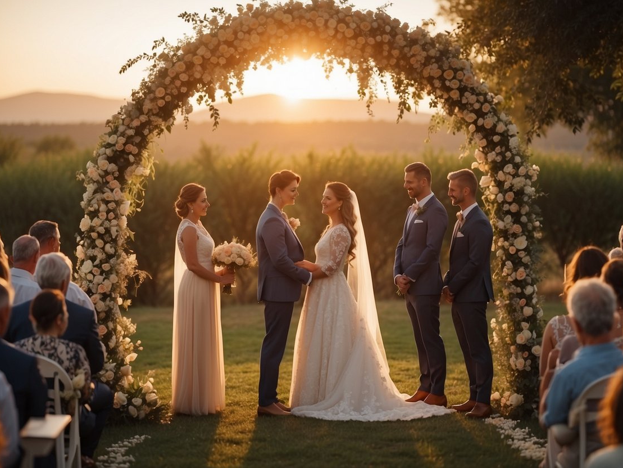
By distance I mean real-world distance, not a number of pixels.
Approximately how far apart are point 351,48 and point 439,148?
14.9m

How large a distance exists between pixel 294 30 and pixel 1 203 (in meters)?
14.7

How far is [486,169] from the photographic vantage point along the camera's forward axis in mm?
8460

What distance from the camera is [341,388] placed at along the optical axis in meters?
8.19

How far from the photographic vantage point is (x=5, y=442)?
345cm

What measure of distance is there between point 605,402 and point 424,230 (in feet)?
16.6

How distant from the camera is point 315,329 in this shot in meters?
8.38

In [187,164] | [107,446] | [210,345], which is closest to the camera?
[107,446]

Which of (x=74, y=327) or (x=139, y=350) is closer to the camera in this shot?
(x=74, y=327)

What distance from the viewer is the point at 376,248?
2119 cm

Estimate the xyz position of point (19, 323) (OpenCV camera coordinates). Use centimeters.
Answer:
(-213, 65, 583)

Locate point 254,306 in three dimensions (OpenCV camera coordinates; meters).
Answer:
(-1.45, 1.82, 20.22)

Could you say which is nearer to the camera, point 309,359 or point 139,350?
point 309,359

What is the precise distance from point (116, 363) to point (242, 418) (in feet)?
4.61

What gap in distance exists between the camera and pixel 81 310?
5886mm

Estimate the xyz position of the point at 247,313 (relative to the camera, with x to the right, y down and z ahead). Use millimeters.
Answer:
(-1498, 1859, 18733)

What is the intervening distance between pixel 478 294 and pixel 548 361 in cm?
237

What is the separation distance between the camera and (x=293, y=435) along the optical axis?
736cm

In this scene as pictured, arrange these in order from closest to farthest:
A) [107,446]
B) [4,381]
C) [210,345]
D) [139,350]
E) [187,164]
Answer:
[4,381] < [107,446] < [210,345] < [139,350] < [187,164]

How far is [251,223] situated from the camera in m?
21.0

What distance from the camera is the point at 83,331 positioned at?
5875mm

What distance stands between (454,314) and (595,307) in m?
3.91
